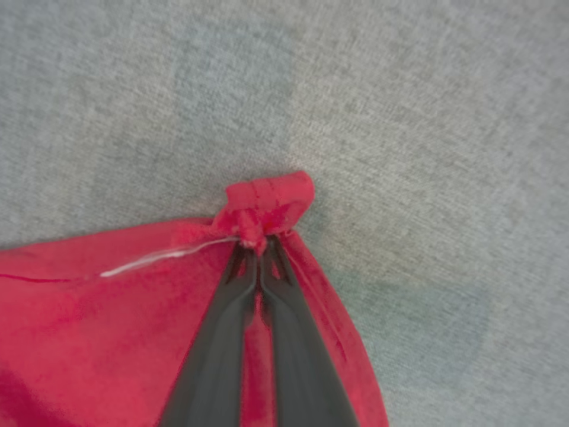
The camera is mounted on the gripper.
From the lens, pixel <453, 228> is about 9 centimeters away.
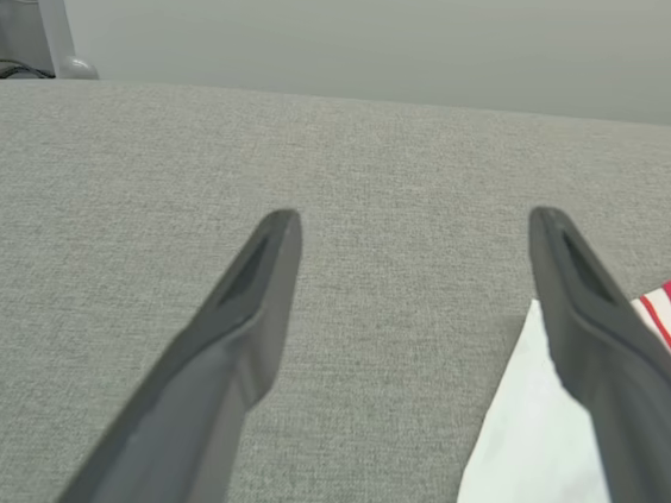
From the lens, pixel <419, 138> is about 37 centimeters away.
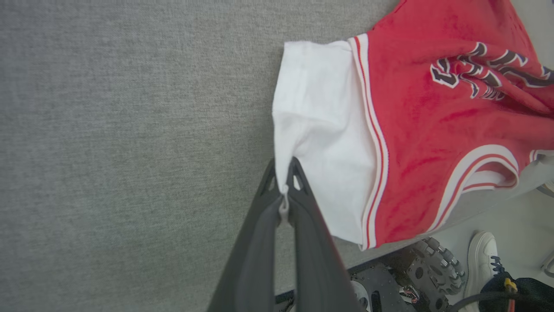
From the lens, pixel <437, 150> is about 19 centimeters away.
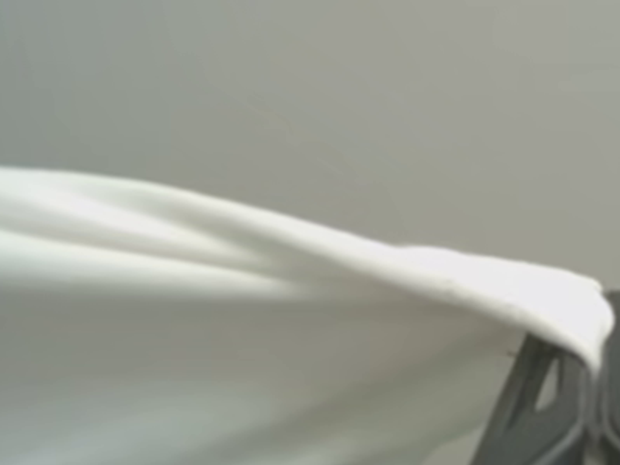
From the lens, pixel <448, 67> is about 45 centimeters away.
